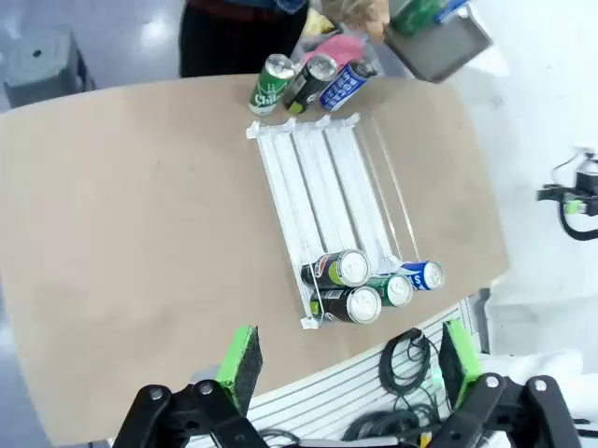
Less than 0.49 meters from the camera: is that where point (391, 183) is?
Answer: no
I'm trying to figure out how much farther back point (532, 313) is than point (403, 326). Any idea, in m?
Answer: 1.008 meters
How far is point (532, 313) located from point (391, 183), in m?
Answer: 1.676 meters
